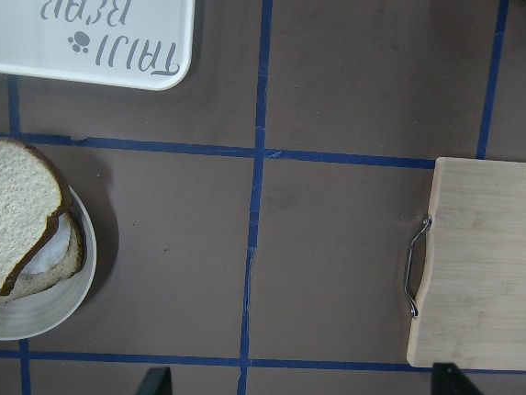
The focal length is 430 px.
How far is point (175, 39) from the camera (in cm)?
41.6
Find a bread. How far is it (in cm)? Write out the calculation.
Position in the image: (21, 197)
Edge pixels: (21, 142), (21, 269)
Size in pixels = 269 - 142 = 127 px
Physical size ~ 11.8 cm
Distance from the camera = focal length * physical size / size in pixels = 430 * 11.8 / 127 = 40.0 cm
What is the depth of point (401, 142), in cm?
45.0
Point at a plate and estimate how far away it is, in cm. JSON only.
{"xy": [25, 317], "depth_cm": 45.1}
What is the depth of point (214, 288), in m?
0.47
